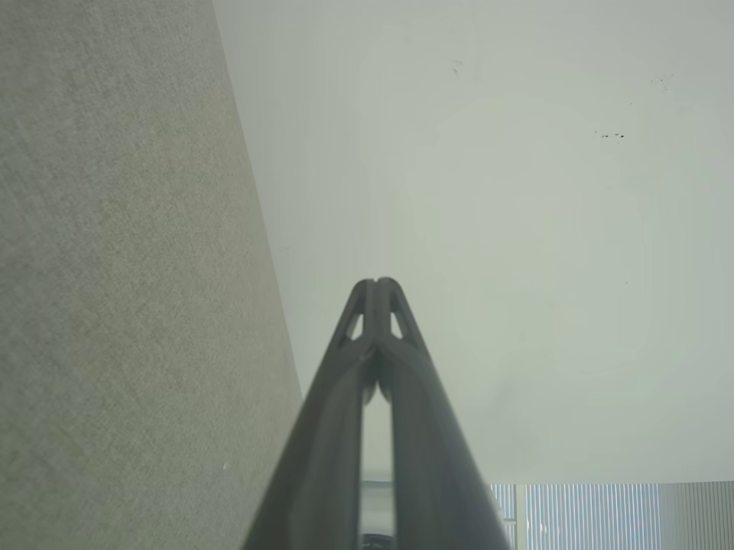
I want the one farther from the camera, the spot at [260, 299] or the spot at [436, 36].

The spot at [436, 36].

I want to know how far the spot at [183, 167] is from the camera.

23.0 centimeters.

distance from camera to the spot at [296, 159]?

60.5 centimeters.

